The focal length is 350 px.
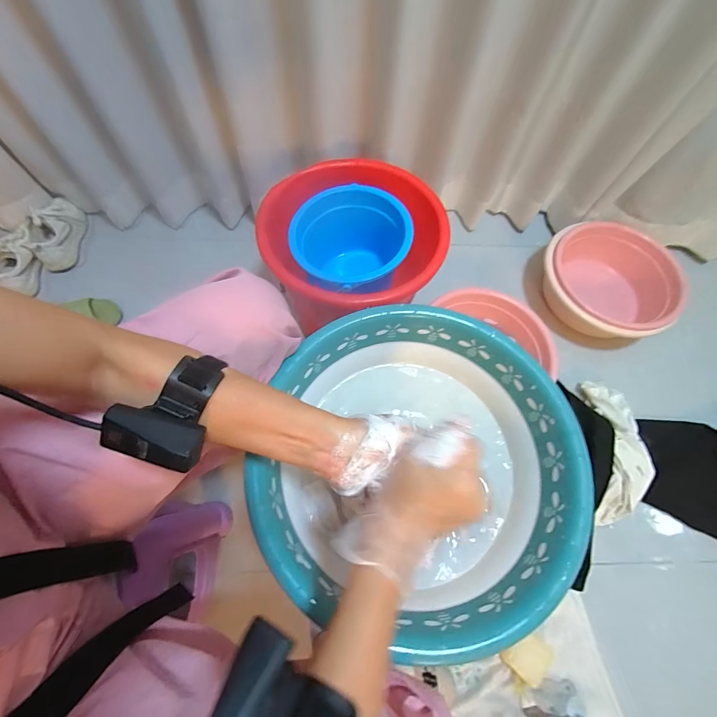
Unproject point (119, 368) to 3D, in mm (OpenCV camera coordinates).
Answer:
(-188, 8, 276)

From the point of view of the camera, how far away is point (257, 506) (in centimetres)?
35.8

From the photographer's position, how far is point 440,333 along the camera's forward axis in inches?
18.78

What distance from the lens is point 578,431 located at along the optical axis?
0.40 m

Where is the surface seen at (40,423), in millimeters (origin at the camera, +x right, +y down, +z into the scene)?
(-287, 58, 316)

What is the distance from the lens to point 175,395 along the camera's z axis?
28.2 centimetres

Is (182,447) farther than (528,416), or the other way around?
(528,416)

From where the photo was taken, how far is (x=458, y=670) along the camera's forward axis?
2.002ft

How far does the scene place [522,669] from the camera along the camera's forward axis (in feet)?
1.98

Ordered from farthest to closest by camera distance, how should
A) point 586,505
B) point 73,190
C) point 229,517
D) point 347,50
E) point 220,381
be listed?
1. point 73,190
2. point 347,50
3. point 229,517
4. point 586,505
5. point 220,381

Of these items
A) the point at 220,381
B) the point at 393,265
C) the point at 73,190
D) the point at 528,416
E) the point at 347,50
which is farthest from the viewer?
the point at 73,190

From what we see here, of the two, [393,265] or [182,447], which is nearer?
[182,447]

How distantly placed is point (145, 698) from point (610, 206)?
1216 mm

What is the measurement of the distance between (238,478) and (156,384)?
1.696 feet

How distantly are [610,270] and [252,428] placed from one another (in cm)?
101.1

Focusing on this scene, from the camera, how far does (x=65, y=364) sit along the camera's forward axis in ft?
0.78

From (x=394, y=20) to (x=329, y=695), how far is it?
105.2 centimetres

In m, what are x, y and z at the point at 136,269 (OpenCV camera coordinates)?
(-0.645, -0.258, 1.020)

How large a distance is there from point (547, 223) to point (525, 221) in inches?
4.01

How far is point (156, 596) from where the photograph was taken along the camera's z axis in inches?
18.08

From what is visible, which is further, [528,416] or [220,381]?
[528,416]

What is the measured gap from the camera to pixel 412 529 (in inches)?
10.31

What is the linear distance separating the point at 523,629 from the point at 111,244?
121.1cm
